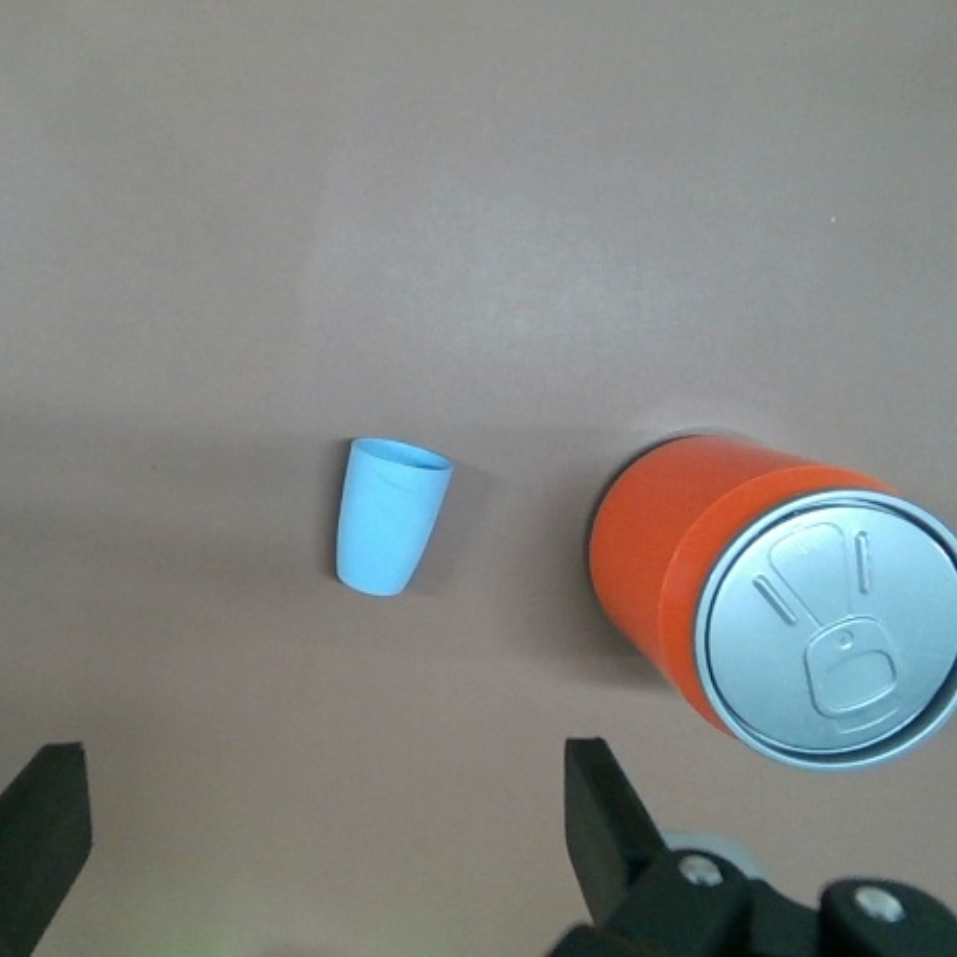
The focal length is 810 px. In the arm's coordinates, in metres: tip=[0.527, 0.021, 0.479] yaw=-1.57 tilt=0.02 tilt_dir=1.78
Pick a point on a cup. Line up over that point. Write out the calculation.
Cup: pixel (398, 481)
Where the gripper would land: (374, 470)
Gap right in the picture ≈ 0.017 m
Gap up in the picture ≈ -0.007 m
Picture right, in the arm's axes = (cos(yaw), sin(yaw)) = (cos(-1.57), sin(-1.57)) = (0.001, -1.000)
Picture up, in the arm's axes = (-sin(yaw), cos(yaw)) = (1.000, 0.001)
Move = gap right × picture right + gap up × picture up = 0.017 × (0.001, -1.000) + (-0.007) × (1.000, 0.001) = (-0.007, -0.017) m
Goal = tip + move = (0.527, 0.021) + (-0.007, -0.017) = (0.520, 0.004) m
Length of the move = √((-0.007)² + (-0.017)²) = 0.018 m
Lined up before moving (within 0.02 m)? 0.018 < 0.02, so yes
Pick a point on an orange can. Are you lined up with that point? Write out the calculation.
Orange can: pixel (805, 602)
Where the gripper would land: (374, 470)
Gap right in the picture ≈ 0.242 m
Gap up in the picture ≈ -0.055 m
Picture right, in the arm's axes = (cos(yaw), sin(yaw)) = (cos(-1.57), sin(-1.57)) = (0.001, -1.000)
Picture up, in the arm's axes = (-sin(yaw), cos(yaw)) = (1.000, 0.001)
Move = gap right × picture right + gap up × picture up = 0.242 × (0.001, -1.000) + (-0.055) × (1.000, 0.001) = (-0.055, -0.242) m
Goal = tip + move = (0.527, 0.021) + (-0.055, -0.242) = (0.472, -0.221) m
Length of the move = √((-0.055)² + (-0.242)²) = 0.248 m
Lined up (within 0.02 m)? 0.248 ≥ 0.02, so no
